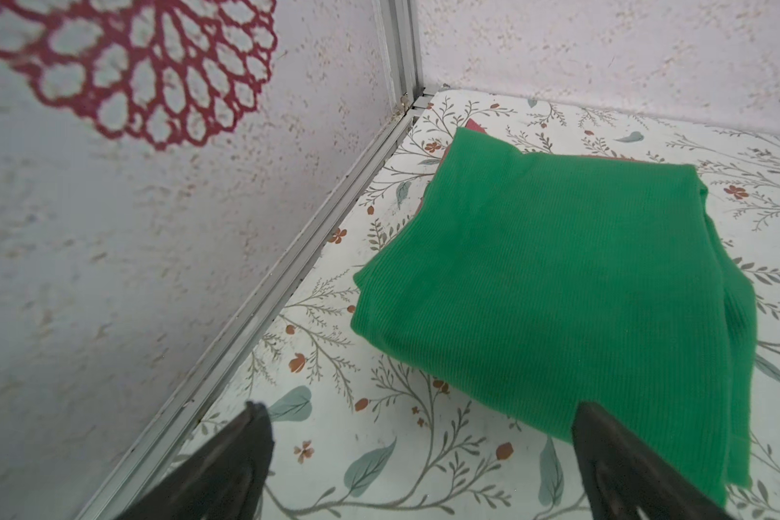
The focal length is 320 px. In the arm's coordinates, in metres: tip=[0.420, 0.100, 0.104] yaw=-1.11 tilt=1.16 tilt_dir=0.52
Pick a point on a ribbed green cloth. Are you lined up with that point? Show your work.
Ribbed green cloth: pixel (558, 287)
Spot straight below the gripper: (448, 468)
Error right in the image ≈ 0.062 m
Error up in the image ≈ 0.063 m
Image right, in the arm's axes = (cos(yaw), sin(yaw)) = (cos(-1.11), sin(-1.11)) = (0.445, -0.896)
Image up, in the arm's axes = (-sin(yaw), cos(yaw)) = (0.896, 0.445)
Move = error right × image right + error up × image up = 0.062 × (0.445, -0.896) + 0.063 × (0.896, 0.445) = (0.084, -0.028) m
New position = tip + move = (0.420, 0.100) + (0.084, -0.028) = (0.504, 0.072) m
Distance to move = √(0.084² + (-0.028)²) = 0.089 m
Lined up (within 0.02 m)? 0.089 ≥ 0.02, so no
